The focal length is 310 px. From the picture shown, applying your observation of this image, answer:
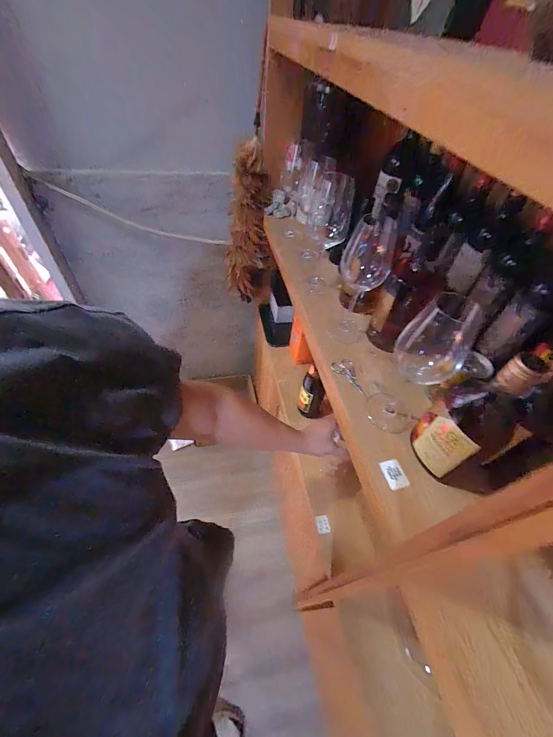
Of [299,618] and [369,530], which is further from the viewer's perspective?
[299,618]

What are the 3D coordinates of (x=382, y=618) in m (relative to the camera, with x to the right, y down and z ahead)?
(0.217, 0.511, 0.626)

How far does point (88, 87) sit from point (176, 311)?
0.737 meters

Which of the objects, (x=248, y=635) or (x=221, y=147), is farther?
(x=248, y=635)

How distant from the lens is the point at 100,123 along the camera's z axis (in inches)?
32.28

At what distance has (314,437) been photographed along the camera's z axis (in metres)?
0.676

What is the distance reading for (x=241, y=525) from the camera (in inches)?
56.68

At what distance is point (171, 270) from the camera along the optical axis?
47.43 inches

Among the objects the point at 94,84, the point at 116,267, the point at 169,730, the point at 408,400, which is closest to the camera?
the point at 169,730

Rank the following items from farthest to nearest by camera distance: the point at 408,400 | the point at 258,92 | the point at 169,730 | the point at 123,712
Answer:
1. the point at 258,92
2. the point at 408,400
3. the point at 169,730
4. the point at 123,712

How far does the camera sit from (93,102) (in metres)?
0.783

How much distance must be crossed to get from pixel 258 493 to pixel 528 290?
1.348 metres

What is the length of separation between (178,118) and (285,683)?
1807 mm

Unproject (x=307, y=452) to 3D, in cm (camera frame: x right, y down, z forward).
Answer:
(6.6, 18.1, 66.4)

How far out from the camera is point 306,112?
1.983 feet

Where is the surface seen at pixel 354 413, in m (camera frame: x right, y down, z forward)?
(0.133, 0.077, 0.522)

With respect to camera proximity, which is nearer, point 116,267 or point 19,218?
point 19,218

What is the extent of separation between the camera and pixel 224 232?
1030mm

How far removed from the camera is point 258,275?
3.581ft

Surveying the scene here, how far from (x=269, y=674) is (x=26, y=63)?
1961 millimetres

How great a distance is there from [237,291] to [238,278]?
0.253ft

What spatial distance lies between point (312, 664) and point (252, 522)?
53.6 cm

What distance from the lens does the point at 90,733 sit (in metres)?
0.207
